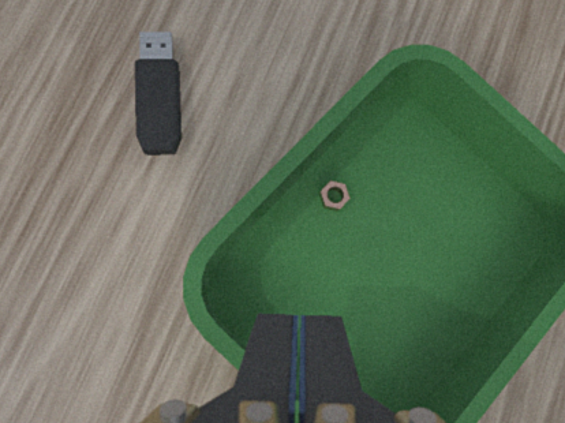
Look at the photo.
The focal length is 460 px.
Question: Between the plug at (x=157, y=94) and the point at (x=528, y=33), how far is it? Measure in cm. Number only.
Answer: 16.0

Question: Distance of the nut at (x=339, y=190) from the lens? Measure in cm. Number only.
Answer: 17.4

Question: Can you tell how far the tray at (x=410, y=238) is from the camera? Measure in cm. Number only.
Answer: 17.5

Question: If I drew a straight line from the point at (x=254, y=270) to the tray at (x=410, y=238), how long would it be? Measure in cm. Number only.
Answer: 6.1

